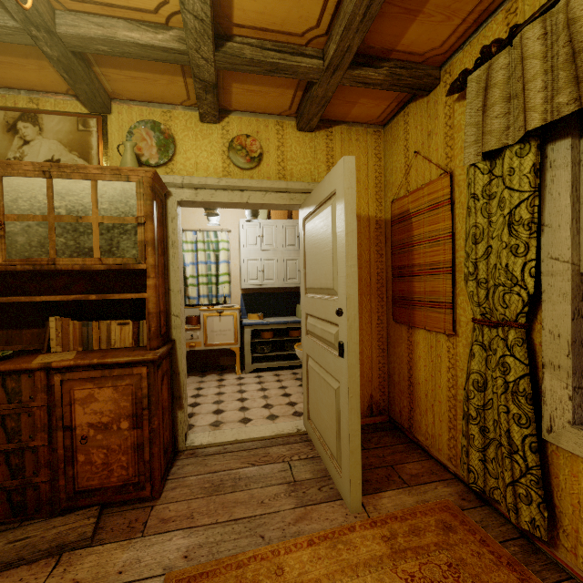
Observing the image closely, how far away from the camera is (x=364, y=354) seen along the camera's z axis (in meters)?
2.86

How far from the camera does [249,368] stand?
181 inches

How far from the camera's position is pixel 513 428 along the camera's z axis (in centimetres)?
150

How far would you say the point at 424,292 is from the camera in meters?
2.29

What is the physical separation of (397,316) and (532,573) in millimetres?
1704

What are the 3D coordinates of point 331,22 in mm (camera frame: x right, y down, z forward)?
(233, -1582, 1713)

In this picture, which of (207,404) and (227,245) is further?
(227,245)

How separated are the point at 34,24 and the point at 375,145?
8.34ft

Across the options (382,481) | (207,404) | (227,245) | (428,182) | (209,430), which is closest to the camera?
(382,481)

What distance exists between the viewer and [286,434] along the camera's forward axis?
2.67 m

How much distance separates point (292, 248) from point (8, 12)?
3.73m

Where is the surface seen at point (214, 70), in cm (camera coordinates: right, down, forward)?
(-50, -144, 191)

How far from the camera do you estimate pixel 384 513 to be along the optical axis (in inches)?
69.2

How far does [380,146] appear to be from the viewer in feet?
9.36

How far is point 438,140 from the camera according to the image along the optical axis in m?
2.13

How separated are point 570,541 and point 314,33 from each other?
302 centimetres

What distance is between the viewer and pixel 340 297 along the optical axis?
1.79m

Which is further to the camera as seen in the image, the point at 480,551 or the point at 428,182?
the point at 428,182

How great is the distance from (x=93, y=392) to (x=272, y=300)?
362 centimetres

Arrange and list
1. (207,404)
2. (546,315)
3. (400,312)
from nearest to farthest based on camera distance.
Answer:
(546,315), (400,312), (207,404)

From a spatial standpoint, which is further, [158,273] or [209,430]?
[209,430]

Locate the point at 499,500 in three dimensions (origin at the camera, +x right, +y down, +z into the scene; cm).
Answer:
(116, 117, 163)

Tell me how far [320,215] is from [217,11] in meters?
1.29
